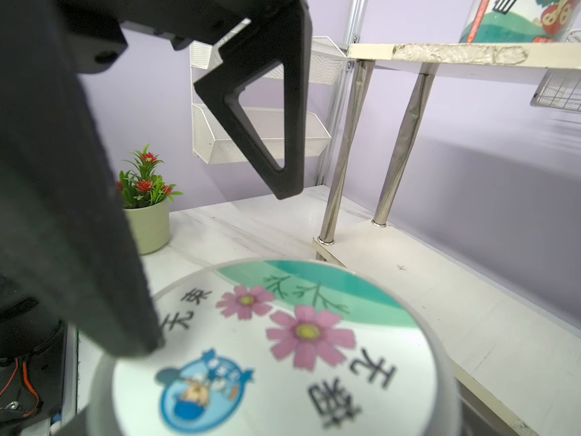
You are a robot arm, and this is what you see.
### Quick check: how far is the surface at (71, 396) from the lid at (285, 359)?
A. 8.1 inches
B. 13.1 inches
B.

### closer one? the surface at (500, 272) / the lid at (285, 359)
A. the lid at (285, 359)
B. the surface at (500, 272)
A.

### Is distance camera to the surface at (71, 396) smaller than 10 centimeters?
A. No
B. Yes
A.

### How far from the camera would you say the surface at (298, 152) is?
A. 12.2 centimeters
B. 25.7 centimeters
A.

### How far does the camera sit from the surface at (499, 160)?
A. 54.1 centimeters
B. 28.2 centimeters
A.

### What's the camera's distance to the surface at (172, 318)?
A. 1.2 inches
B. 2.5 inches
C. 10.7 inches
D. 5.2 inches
B.

